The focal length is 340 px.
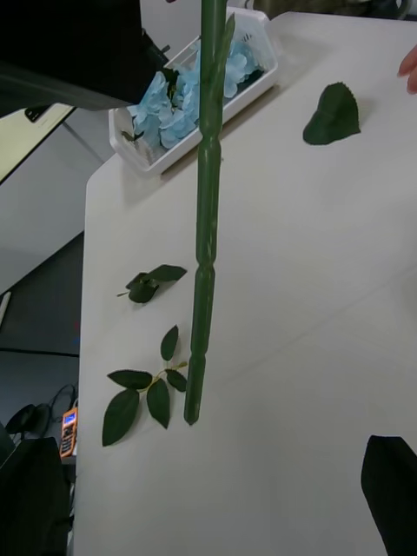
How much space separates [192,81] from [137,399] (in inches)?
25.70

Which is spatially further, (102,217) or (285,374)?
(102,217)

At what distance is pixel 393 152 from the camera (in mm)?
408

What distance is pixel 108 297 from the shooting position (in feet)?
1.918

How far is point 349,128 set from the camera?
1.545 feet

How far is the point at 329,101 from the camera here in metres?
0.487

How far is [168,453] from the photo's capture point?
0.348 meters

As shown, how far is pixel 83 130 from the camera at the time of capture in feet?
7.064

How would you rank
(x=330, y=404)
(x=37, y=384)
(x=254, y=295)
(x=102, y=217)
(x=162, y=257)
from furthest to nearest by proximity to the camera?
(x=37, y=384) → (x=102, y=217) → (x=162, y=257) → (x=254, y=295) → (x=330, y=404)

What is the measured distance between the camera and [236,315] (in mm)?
401

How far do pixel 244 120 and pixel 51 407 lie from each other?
73.33 inches

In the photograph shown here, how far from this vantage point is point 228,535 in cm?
27.5

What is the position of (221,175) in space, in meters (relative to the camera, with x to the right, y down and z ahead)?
(0.032, -0.182, 0.602)

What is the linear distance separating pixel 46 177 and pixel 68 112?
2.004ft

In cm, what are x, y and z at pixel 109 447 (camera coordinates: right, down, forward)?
(-11.0, 19.7, 39.7)

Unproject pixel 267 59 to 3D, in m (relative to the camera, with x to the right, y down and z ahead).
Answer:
(0.124, -0.432, 0.664)

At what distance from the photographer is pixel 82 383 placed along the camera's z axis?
49.2 centimetres

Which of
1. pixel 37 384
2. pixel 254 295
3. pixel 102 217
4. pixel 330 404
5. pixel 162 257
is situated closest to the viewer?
pixel 330 404

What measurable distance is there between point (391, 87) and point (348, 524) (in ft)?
1.744

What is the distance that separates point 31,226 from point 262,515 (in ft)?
9.147

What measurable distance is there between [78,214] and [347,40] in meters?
2.332

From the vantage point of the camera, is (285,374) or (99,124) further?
(99,124)

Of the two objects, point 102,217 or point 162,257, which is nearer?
point 162,257
